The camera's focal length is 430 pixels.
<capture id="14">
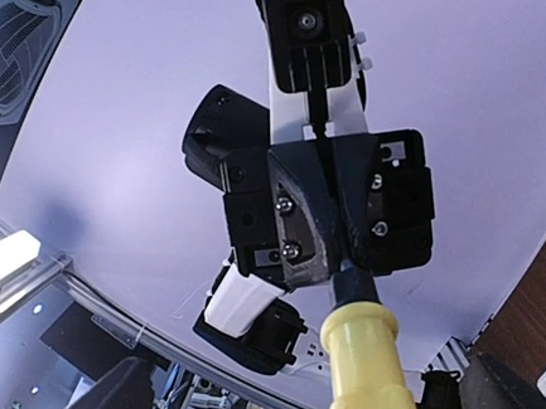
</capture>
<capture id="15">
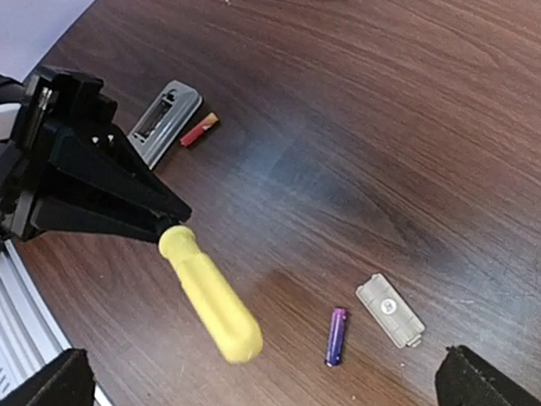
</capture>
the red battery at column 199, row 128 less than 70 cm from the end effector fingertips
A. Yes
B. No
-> A.
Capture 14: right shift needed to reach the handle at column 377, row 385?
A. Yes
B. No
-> A.
